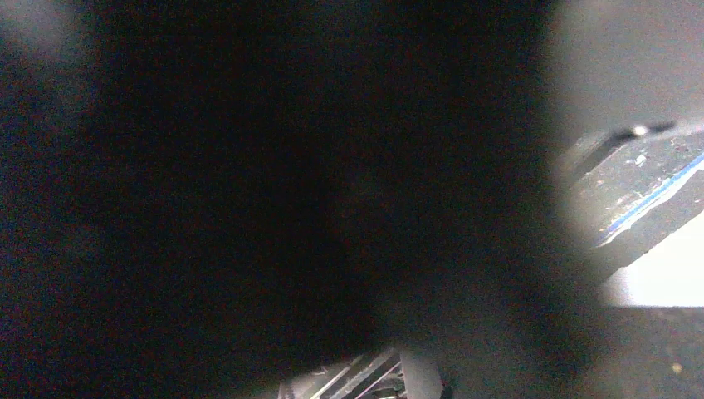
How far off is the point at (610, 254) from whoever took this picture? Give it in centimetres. It's about 27.6cm away.
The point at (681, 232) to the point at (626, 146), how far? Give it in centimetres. My estimate is 12.4cm.
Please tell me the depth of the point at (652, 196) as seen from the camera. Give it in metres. 0.248m from the camera.
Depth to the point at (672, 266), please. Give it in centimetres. It's roughly 30.8cm from the lens.
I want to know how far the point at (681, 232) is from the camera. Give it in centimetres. Somewhere near 27.9cm.
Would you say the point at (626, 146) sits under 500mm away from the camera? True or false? True.
